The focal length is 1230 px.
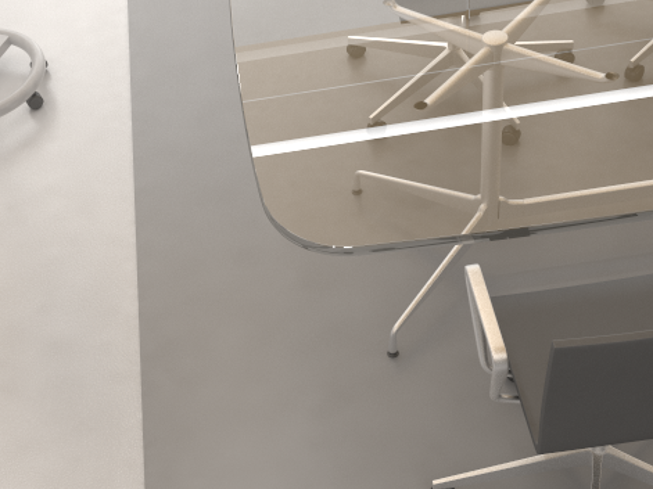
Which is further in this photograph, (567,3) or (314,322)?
(314,322)

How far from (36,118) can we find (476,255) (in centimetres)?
161

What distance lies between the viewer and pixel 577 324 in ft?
8.87

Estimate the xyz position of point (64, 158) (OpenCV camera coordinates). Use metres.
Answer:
(-0.85, -0.28, 3.97)

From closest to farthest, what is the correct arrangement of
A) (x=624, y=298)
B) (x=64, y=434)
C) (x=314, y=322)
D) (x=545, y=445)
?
1. (x=545, y=445)
2. (x=624, y=298)
3. (x=64, y=434)
4. (x=314, y=322)

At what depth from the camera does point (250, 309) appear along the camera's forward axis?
3.40 m

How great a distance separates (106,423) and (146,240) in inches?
27.2

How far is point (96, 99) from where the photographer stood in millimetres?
4196

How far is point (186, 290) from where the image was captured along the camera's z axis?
137 inches

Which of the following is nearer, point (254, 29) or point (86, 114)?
point (254, 29)

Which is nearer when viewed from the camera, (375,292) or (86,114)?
(375,292)

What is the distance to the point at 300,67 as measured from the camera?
2.97 meters

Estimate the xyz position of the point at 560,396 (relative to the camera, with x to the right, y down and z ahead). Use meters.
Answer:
(0.43, 0.28, 2.30)

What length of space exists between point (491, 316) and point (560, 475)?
672 mm

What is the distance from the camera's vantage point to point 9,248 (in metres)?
3.68

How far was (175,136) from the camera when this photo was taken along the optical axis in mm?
4002

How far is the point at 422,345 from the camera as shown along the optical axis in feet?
10.7

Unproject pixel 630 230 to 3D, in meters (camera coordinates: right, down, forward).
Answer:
(0.84, -0.03, 3.52)

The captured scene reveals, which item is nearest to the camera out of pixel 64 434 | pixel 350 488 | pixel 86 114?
pixel 350 488

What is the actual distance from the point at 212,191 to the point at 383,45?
38.0 inches

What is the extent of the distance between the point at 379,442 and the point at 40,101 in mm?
1858

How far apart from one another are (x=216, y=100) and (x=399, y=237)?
5.75 feet

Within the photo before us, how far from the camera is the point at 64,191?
12.6 ft
